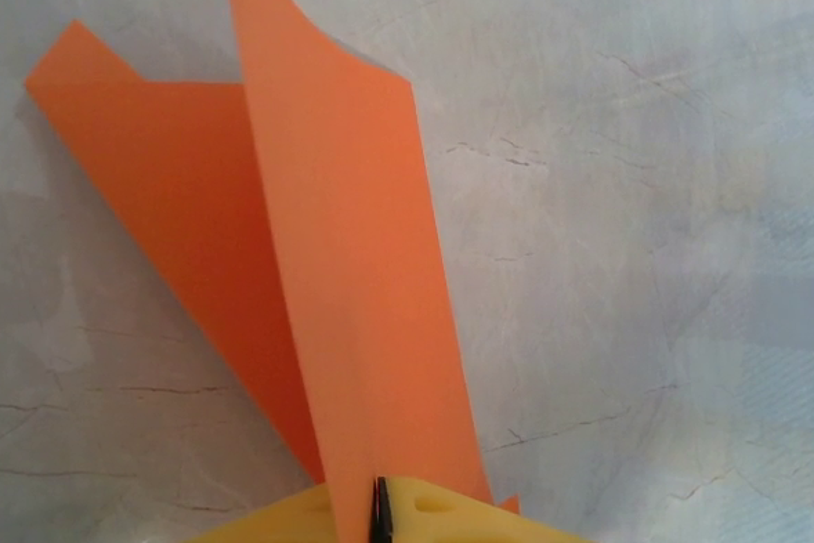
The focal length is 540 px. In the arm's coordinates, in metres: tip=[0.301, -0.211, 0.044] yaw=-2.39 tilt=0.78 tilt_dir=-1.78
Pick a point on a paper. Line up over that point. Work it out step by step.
Paper: pixel (354, 332)
Where the gripper would land: (296, 464)
Gap right in the image ≈ 0.013 m
Gap up in the image ≈ 0.027 m
Image right, in the arm's axes = (cos(yaw), sin(yaw)) = (cos(-2.39), sin(-2.39)) = (-0.731, -0.683)
Image up, in the arm's axes = (-sin(yaw), cos(yaw)) = (0.683, -0.731)
Move = gap right × image right + gap up × image up = 0.013 × (-0.731, -0.683) + 0.027 × (0.683, -0.731) = (0.009, -0.029) m
New position = tip + move = (0.301, -0.211) + (0.009, -0.029) = (0.310, -0.240) m
Length of the move = √(0.009² + (-0.029)²) = 0.030 m
Lined up to begin with (within 0.02 m)? 0.030 ≥ 0.02, so no
